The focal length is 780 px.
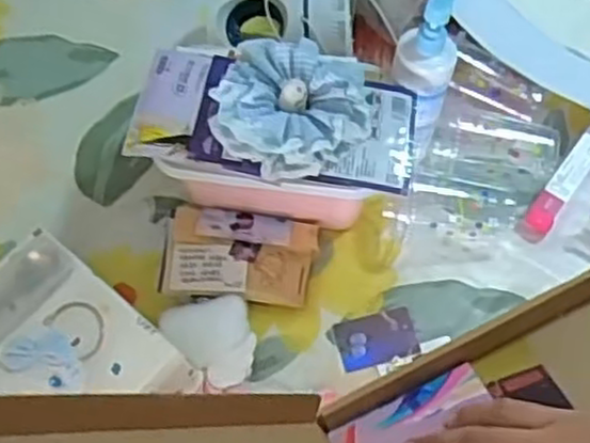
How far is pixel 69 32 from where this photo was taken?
3.285 feet

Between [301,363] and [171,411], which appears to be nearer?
[171,411]

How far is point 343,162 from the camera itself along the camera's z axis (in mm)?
741

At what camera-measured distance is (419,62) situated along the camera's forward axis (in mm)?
804

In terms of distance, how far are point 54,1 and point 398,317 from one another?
587mm

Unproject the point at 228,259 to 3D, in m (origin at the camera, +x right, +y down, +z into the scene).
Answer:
(-0.070, 0.041, 0.849)

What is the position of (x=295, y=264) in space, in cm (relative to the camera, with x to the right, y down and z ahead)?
(0.1, 4.7, 86.6)

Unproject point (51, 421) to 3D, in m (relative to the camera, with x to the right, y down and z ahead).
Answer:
(-0.104, 0.086, 0.347)

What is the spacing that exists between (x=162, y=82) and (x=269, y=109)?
13.6cm

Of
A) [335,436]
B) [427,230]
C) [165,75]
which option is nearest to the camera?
[335,436]

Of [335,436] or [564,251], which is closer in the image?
[335,436]

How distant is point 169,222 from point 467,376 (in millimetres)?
492

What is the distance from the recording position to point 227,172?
2.474 feet

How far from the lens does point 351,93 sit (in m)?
0.73

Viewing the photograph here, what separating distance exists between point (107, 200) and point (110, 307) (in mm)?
185

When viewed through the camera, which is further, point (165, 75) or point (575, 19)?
point (575, 19)

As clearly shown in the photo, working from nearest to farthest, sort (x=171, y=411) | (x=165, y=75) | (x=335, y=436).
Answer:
1. (x=171, y=411)
2. (x=335, y=436)
3. (x=165, y=75)

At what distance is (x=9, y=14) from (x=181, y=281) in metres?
0.44

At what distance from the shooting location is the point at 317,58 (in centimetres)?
74.7

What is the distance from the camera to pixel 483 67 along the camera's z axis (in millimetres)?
914

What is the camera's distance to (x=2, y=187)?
3.021 feet

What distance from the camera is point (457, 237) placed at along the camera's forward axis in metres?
0.87

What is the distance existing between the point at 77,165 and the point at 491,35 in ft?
1.65
